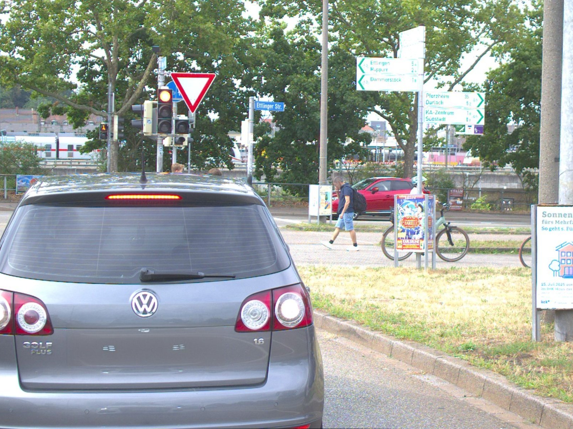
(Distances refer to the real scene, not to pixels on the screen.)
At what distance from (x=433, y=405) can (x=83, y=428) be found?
3.71 m

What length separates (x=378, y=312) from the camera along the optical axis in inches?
498

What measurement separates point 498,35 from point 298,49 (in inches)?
368

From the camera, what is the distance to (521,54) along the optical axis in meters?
49.4

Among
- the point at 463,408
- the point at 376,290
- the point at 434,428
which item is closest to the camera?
the point at 434,428

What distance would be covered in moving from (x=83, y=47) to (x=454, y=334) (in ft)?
114

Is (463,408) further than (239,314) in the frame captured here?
Yes

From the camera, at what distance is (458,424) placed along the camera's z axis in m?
7.78

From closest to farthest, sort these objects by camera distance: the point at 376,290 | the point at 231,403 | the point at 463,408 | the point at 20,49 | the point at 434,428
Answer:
the point at 231,403 < the point at 434,428 < the point at 463,408 < the point at 376,290 < the point at 20,49

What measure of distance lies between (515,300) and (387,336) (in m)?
4.10

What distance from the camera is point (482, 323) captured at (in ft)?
38.1

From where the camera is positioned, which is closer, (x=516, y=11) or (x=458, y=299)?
(x=458, y=299)

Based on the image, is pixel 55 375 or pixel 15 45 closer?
pixel 55 375

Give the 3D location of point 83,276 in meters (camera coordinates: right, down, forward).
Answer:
(-1.01, 0.31, 6.13)

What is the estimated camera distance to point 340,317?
12.4 meters

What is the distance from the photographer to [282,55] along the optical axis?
46344mm

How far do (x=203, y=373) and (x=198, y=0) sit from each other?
124ft

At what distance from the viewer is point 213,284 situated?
546cm

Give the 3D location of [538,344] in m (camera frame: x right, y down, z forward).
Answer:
(2.08, 1.07, 10.11)

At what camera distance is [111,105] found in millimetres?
47835

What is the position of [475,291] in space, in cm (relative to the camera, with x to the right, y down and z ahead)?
(242, 99, 1566)

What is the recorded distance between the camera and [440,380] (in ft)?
31.0

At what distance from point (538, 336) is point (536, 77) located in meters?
40.2
